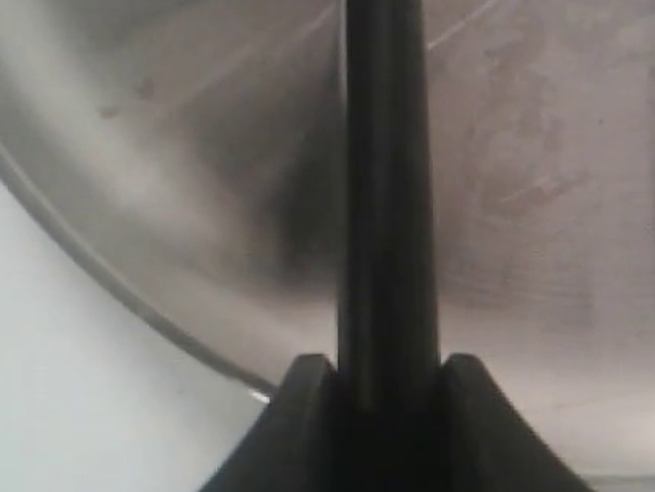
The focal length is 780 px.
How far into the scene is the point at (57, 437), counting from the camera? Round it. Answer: Maybe 16 cm.
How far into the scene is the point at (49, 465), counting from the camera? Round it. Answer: Maybe 16 cm.
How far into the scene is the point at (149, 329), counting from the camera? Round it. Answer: Maybe 16 cm.
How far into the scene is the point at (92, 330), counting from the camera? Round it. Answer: Maybe 16 cm.
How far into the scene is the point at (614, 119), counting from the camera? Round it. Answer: Maybe 14 cm.
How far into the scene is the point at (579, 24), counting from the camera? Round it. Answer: Maybe 14 cm.
